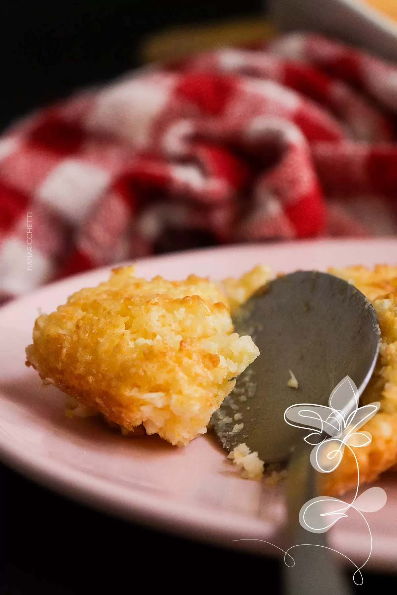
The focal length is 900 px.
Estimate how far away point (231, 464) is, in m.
0.195
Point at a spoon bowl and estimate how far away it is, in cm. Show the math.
Position in the image: (300, 347)
Endpoints: (231, 449), (345, 281)
Apparent size = sqrt((345 - 231)**2 + (449 - 281)**2) = 203 px
True size ~ 4.7 cm
Depth = focal length * true size / apparent size = 900 * 4.7 / 203 = 20.8 cm
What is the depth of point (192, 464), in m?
0.194
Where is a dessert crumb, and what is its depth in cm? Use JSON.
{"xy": [247, 461], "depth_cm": 19.2}
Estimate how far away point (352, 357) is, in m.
0.198
